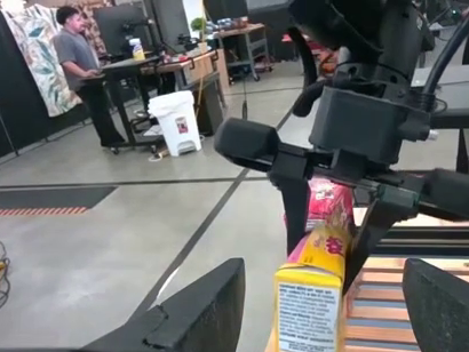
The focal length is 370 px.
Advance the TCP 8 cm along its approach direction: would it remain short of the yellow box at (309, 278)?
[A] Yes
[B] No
A
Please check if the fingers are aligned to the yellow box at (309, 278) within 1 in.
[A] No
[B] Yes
A
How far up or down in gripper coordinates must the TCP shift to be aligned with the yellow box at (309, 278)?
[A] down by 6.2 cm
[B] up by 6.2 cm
A
